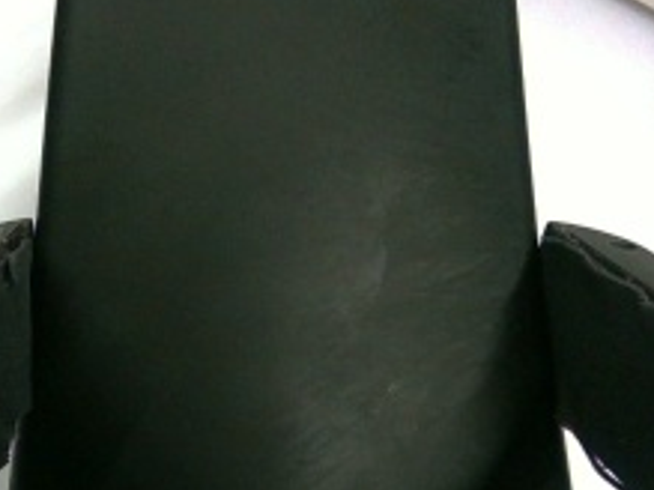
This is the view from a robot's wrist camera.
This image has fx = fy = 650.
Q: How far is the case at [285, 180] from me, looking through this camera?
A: 88 mm
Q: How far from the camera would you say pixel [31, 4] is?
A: 208 mm
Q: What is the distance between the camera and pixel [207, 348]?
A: 81 mm
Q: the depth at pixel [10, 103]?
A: 188 mm
